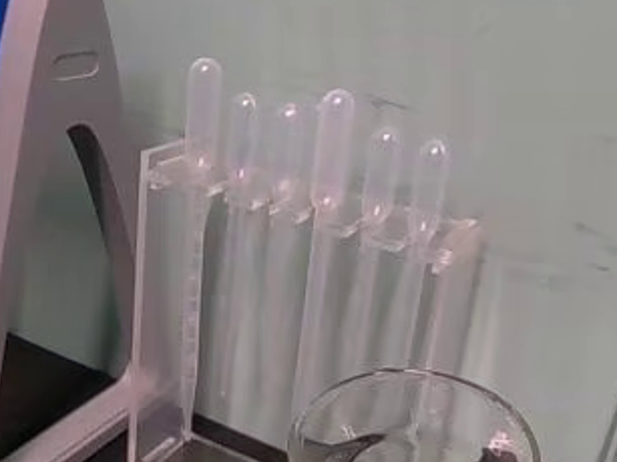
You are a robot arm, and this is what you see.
Relative to the camera, the point at (483, 352) sits at a depth of 0.396 m.
Going straight from the point at (224, 330) to the point at (483, 352) covers 0.153 m.
The z-distance from the camera to the point at (137, 312) is 0.400 m.
Comparing the point at (224, 330) and the point at (413, 225), the more distant object is the point at (224, 330).
